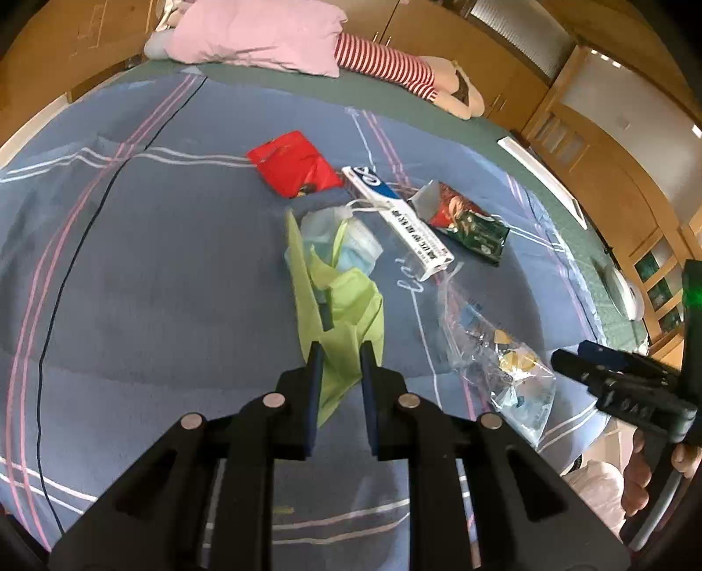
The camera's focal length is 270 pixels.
What's the additional depth of pixel (177, 79) compared with pixel (344, 252) in cm? 15.2
What's the additional depth of pixel (420, 173) compared with pixel (241, 385) in cm? 21.9
What's the additional depth of pixel (207, 127) compared with pixel (209, 402) in cm? 14.6
Give me the range from the camera to pixel (398, 83). Use cm. 75.8
What is the true 3D distance from pixel (207, 127) to pixel (241, 385) in cm? 30.8
What's the distance between pixel (177, 79) and pixel (398, 83) in cm? 75.2
